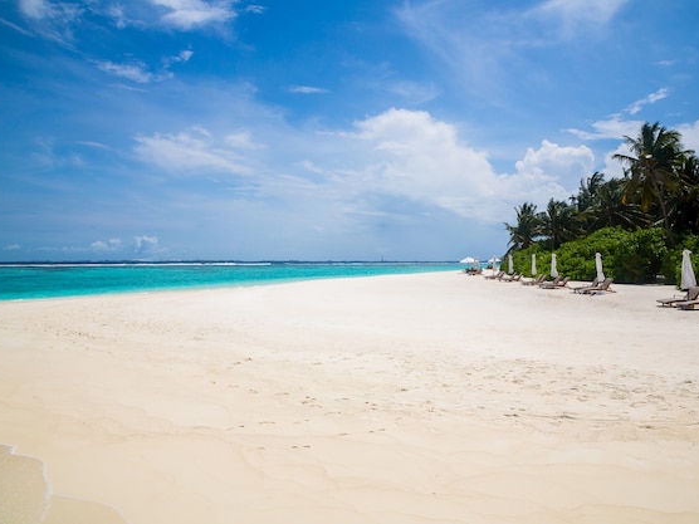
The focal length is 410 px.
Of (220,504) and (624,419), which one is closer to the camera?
(220,504)

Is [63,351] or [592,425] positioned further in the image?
[63,351]

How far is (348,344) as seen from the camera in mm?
7637

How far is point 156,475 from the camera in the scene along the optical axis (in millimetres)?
2882

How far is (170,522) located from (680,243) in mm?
31891

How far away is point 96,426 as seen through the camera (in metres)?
3.80

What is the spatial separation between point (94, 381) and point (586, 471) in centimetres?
554

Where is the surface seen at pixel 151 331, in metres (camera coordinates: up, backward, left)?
(-1.60, -9.47, 4.55)

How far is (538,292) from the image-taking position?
20.2 m

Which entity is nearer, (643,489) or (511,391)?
(643,489)

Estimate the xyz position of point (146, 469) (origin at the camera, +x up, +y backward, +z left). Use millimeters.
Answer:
(-1498, -2968, 1464)

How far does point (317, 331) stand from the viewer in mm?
9207

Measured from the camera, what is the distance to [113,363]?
630 cm

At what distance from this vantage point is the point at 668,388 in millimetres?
4792

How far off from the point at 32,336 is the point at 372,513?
31.2 feet

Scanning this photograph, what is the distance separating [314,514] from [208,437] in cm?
147

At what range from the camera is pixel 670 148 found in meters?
29.9

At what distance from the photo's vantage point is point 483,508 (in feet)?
8.06

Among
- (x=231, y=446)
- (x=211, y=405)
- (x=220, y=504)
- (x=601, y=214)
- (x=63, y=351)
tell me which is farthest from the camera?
(x=601, y=214)

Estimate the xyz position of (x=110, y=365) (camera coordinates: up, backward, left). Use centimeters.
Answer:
(-156, -622, 361)

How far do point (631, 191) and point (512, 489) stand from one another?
35.7 meters

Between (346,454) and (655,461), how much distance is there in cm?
230

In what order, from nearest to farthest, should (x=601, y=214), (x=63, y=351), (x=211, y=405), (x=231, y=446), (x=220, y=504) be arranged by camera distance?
(x=220, y=504)
(x=231, y=446)
(x=211, y=405)
(x=63, y=351)
(x=601, y=214)
